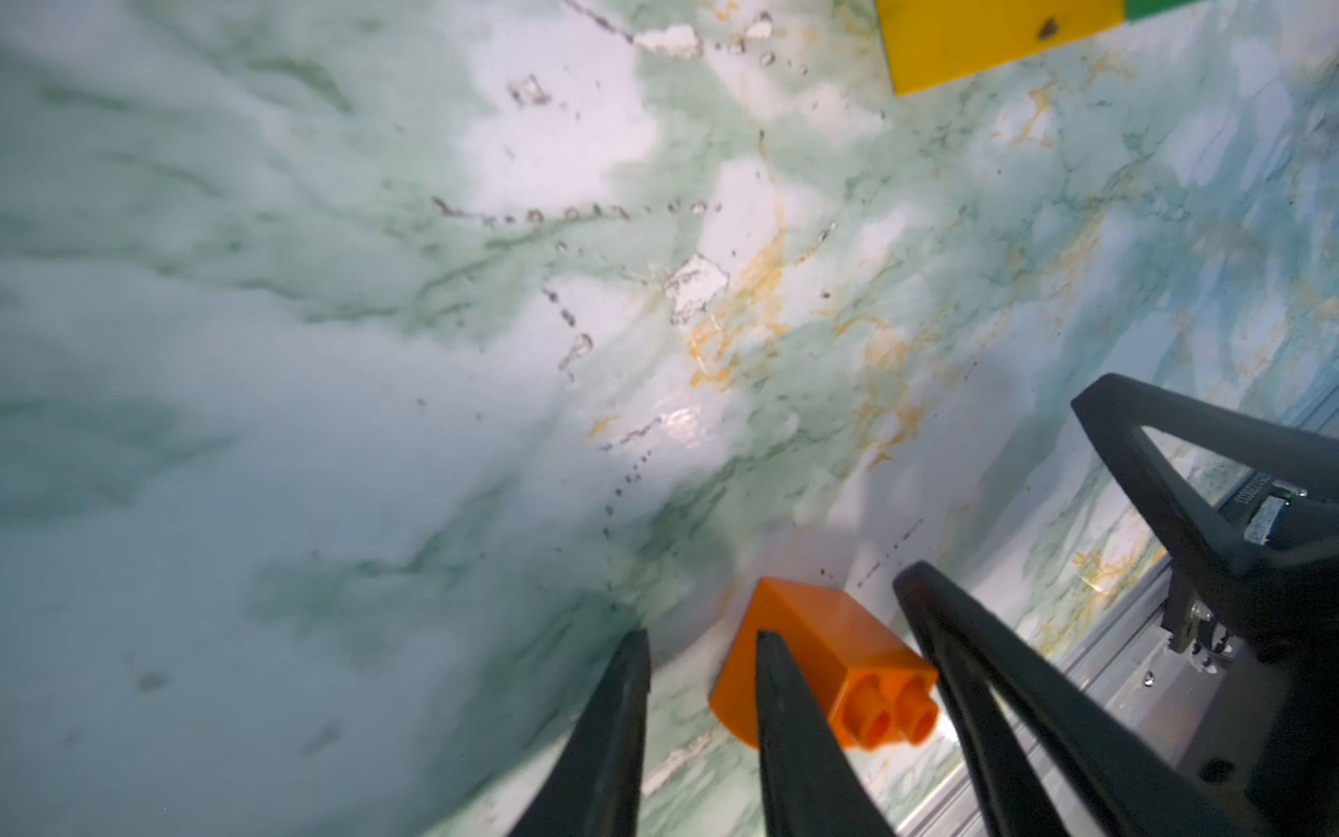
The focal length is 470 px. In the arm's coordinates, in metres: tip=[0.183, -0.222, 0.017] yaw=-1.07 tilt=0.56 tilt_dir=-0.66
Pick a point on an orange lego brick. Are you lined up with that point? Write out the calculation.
Orange lego brick: at (811, 644)
Going straight down, the gripper lands at: (670, 630)
Error right in the picture ≈ 0.022 m
Error up in the picture ≈ 0.002 m
Picture right, in the arm's axes = (cos(yaw), sin(yaw)) = (cos(-1.07), sin(-1.07)) = (0.480, -0.877)
Picture up, in the arm's axes = (-sin(yaw), cos(yaw)) = (0.877, 0.480)
Move = error right × picture right + error up × picture up = 0.022 × (0.480, -0.877) + 0.002 × (0.877, 0.480) = (0.012, -0.018) m
Target = tip + move = (0.183, -0.222) + (0.012, -0.018) = (0.195, -0.240) m
Length of the move = √(0.012² + (-0.018)²) = 0.022 m
Lined up (within 0.02 m)? 0.022 ≥ 0.02, so no
